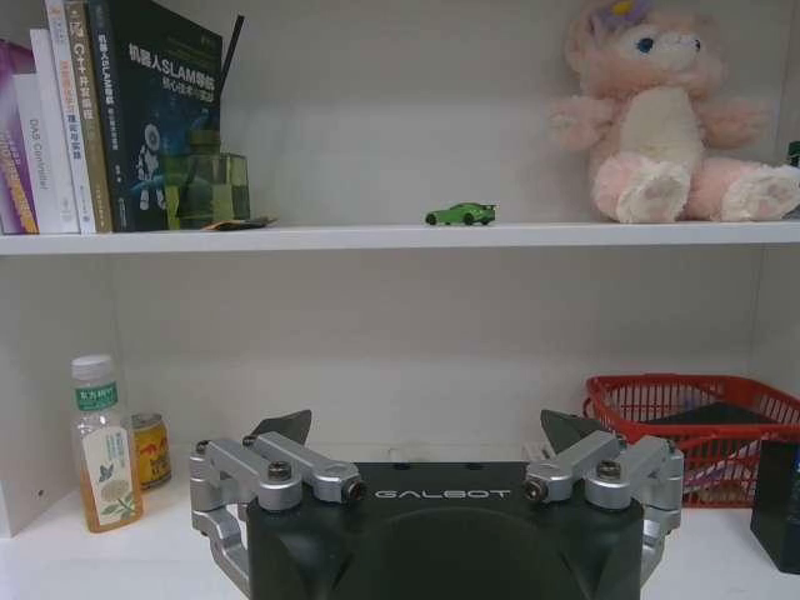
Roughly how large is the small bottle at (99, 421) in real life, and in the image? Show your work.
Physical size ≈ 20.4 cm
Edge pixels: (88, 356), (117, 526)
Apparent size = √((117 - 88)² + (526 - 356)²) = 172 px
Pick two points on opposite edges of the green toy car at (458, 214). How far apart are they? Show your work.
Physical size ≈ 7.7 cm
Edge pixels: (428, 214), (495, 214)
Apparent size = 495 - 428 = 67 px
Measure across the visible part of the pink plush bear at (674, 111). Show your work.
Physical size ≈ 23.4 cm
Edge pixels: (555, 111), (764, 111)
Apparent size = 764 - 555 = 209 px
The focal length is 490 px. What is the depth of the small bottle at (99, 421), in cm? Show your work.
Depth = focal length × physical size / apparent size = 490 × 20.4 / 172 = 58.1 cm
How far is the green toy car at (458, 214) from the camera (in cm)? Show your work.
Depth = focal length × physical size / apparent size = 490 × 7.7 / 67 = 56.3 cm
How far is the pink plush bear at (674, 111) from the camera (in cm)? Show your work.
Depth = focal length × physical size / apparent size = 490 × 23.4 / 209 = 54.9 cm
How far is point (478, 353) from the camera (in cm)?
73.7
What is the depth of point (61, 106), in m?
0.517
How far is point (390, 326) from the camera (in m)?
0.736
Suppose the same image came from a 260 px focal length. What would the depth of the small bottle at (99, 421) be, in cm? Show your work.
Depth = focal length × physical size / apparent size = 260 × 20.4 / 172 = 30.8 cm
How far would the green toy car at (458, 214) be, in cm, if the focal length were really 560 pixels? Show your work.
Depth = focal length × physical size / apparent size = 560 × 7.7 / 67 = 64.4 cm
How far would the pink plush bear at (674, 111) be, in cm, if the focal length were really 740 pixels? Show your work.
Depth = focal length × physical size / apparent size = 740 × 23.4 / 209 = 82.9 cm
